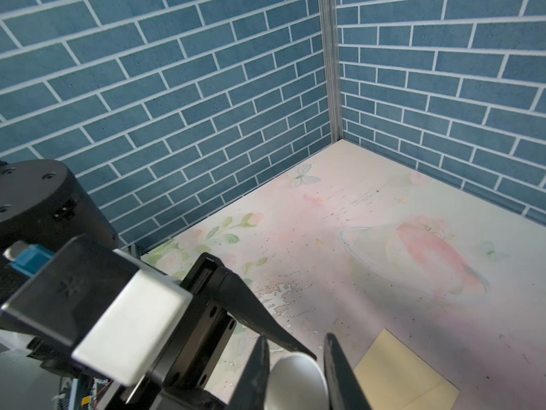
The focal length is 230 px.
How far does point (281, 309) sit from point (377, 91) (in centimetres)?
58.7

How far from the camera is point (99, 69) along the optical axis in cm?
49.4

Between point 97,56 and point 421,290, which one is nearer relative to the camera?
point 421,290

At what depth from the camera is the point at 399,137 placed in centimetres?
62.8

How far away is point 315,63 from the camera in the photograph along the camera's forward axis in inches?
27.48

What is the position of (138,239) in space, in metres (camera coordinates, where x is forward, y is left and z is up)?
(0.681, 0.371, -0.092)

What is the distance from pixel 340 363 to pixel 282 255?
0.445m

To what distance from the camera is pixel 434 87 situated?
49.0 cm

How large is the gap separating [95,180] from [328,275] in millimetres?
560

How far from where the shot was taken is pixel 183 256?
1.949ft

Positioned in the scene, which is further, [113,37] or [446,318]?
[113,37]

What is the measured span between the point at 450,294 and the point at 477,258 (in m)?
0.094

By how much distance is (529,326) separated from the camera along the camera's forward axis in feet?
0.970

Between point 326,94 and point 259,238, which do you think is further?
point 326,94

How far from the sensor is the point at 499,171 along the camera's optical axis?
0.443 m

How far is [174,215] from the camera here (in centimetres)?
69.7

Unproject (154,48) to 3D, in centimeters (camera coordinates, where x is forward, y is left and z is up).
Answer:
(51.6, 24.2, 30.2)
